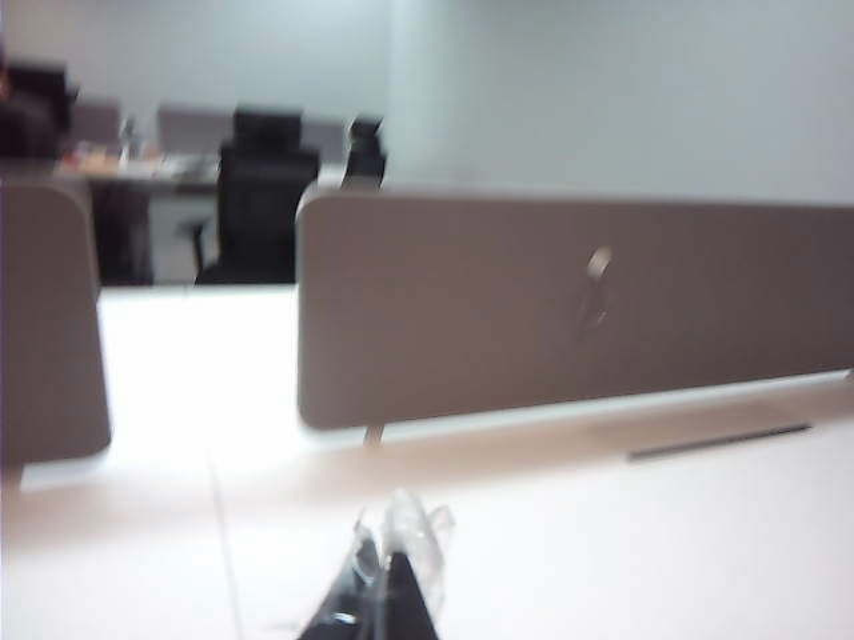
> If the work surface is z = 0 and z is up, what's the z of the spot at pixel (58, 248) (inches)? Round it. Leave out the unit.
11
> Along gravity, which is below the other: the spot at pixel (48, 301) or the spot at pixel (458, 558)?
spot at pixel (458, 558)
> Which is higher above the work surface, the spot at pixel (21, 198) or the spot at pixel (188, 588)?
spot at pixel (21, 198)
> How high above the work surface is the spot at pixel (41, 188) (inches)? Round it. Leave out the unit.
13
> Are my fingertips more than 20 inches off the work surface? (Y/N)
N.
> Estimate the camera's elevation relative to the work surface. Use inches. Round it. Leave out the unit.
16
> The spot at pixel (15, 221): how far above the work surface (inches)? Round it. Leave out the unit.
12
